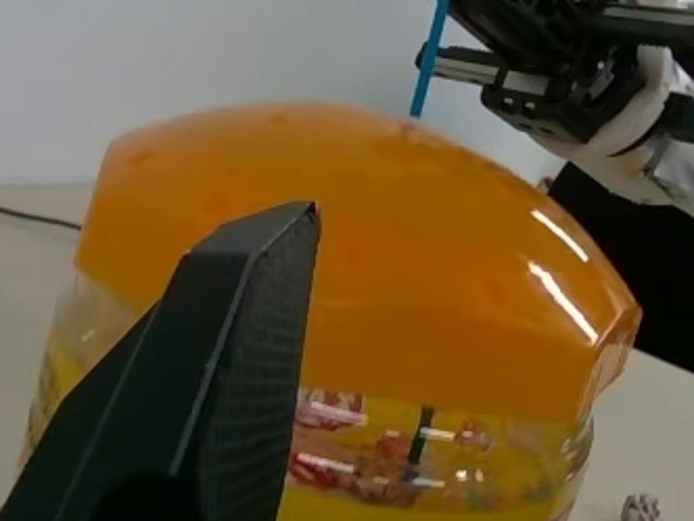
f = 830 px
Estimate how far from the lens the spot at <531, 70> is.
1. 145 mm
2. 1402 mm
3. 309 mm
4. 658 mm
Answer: 3
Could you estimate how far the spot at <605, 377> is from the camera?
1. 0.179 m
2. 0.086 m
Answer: 1
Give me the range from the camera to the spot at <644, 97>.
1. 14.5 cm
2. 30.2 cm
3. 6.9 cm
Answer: 2
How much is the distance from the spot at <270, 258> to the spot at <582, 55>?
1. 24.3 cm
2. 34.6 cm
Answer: 1
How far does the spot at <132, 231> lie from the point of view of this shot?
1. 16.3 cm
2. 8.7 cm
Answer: 1
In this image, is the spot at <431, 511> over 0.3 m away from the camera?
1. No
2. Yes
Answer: 1
